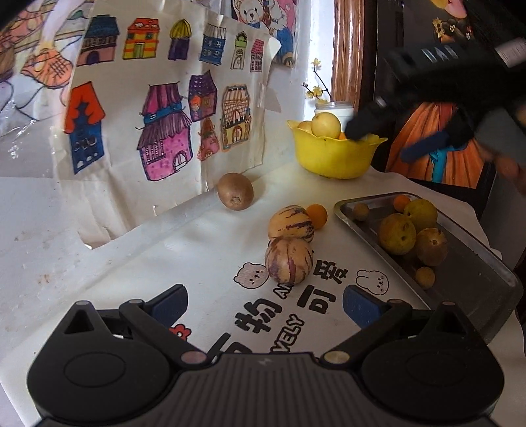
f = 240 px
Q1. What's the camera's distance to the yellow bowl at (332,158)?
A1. 43.9 cm

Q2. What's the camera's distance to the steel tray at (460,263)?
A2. 26.2 cm

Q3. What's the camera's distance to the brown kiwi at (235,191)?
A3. 33.5 cm

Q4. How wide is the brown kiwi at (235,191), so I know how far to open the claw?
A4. 5.2 cm

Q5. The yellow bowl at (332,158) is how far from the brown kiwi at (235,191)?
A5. 21.5 cm

